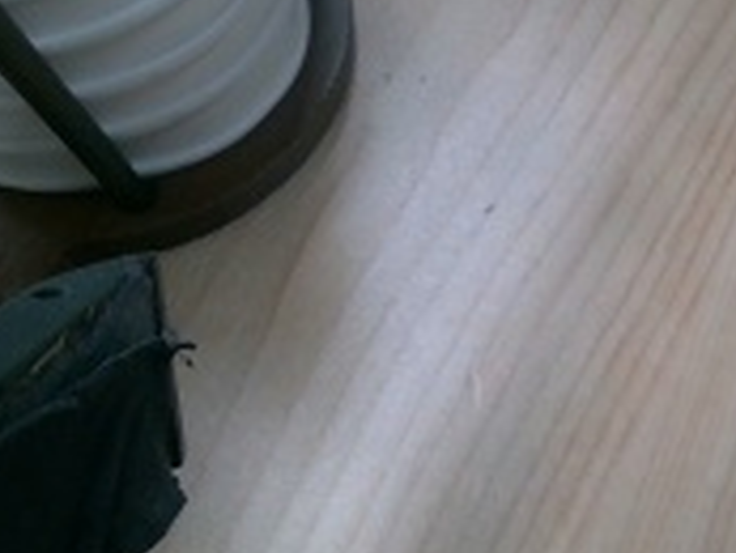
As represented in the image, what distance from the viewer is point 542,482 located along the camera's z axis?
176 mm

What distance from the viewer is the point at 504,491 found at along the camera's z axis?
176 mm

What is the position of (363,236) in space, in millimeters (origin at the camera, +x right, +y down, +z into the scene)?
(0, -9, 201)

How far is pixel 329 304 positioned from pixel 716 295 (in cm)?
8.1

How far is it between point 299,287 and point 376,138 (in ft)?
0.13

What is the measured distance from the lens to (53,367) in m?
0.08

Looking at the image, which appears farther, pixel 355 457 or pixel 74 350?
pixel 355 457

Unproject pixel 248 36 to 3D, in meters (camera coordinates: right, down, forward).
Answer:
(-0.022, -0.046, 0.182)

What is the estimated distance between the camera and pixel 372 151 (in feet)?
0.69

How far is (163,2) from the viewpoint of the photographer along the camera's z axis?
159mm

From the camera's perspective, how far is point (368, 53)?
21.9 centimetres

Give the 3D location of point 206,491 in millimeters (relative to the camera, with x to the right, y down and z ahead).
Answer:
(-29, 41, 183)

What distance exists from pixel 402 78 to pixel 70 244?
0.261 feet

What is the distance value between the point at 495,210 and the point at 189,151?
64 mm

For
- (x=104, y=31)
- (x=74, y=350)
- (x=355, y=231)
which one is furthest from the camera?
(x=355, y=231)

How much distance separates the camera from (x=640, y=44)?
0.21 metres

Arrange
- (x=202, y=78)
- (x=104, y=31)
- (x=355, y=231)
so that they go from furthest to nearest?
(x=355, y=231) > (x=202, y=78) > (x=104, y=31)

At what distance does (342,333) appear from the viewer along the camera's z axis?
19.3cm

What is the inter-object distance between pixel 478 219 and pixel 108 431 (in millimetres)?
129

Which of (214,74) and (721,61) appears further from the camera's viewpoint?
(721,61)

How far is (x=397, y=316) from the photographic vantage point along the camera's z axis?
193mm

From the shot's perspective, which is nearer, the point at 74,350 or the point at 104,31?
the point at 74,350

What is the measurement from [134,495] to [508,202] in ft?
0.43
